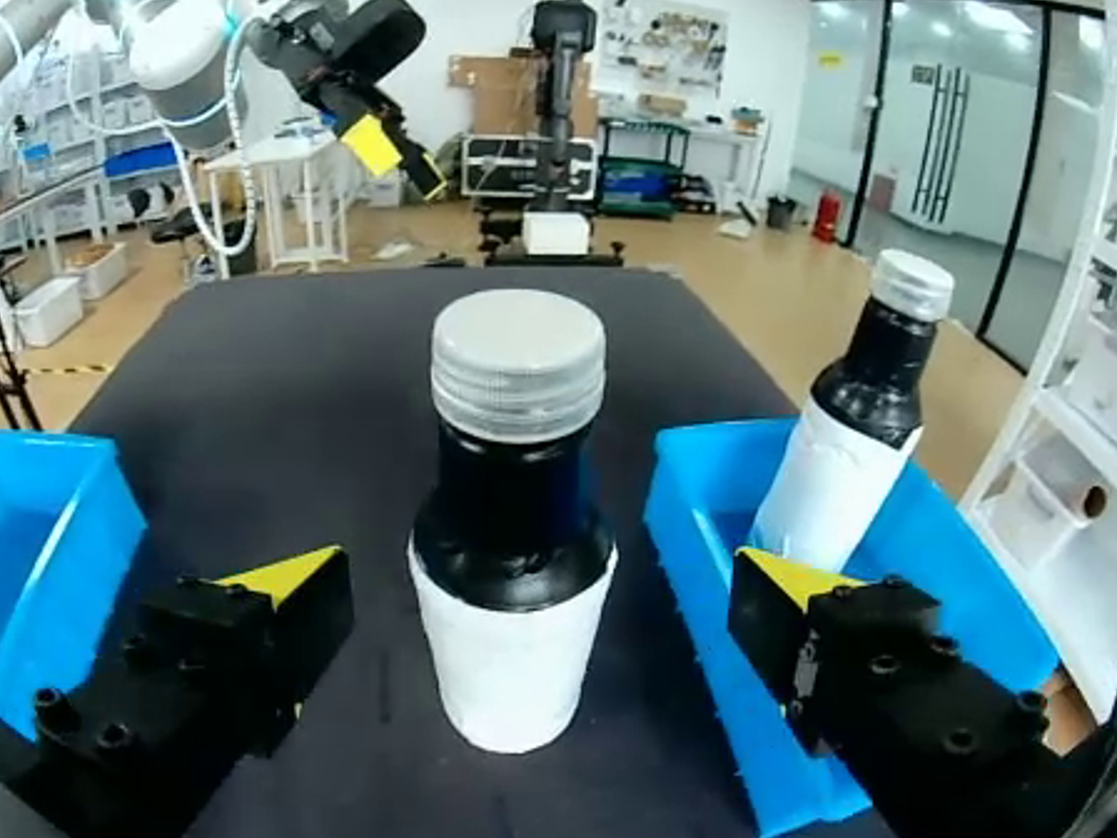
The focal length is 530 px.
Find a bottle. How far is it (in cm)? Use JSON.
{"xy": [856, 432], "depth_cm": 21.2}
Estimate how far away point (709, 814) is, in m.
0.168
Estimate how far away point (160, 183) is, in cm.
208.0
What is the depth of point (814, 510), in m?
0.241
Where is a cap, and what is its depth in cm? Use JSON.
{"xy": [519, 352], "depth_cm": 10.7}
